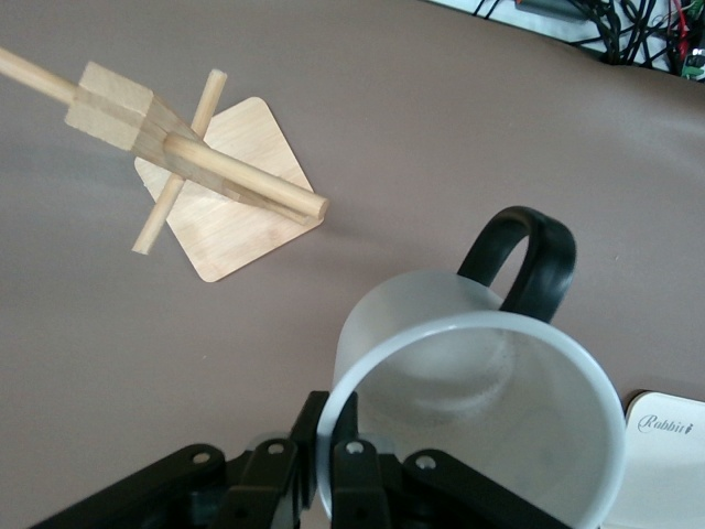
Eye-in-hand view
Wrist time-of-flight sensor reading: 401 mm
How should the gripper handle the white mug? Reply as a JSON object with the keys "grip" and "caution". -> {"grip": "pinch the wall at the rim firmly but gently", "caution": "avoid squeezing hard or knocking it against other objects"}
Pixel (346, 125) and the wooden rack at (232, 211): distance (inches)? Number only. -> 6.6
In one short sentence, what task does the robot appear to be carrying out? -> The robot seems to be moving a mug, perhaps to hang it on the wooden stand.
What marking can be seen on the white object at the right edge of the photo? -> The word "Robbii" in dark lettering
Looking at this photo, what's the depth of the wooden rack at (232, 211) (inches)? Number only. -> 19.1
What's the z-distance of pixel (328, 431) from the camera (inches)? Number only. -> 5.2
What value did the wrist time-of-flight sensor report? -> 401 mm
